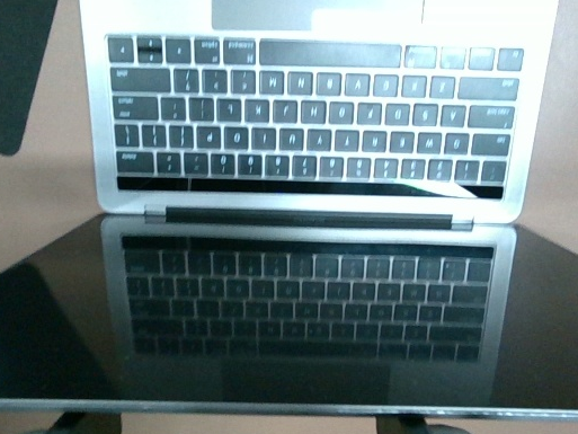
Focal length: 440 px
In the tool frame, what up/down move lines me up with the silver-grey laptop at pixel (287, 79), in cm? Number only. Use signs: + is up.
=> 14.3
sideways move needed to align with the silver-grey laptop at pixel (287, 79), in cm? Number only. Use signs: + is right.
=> 1.7
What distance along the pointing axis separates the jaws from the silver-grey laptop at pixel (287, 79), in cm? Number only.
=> 13.6
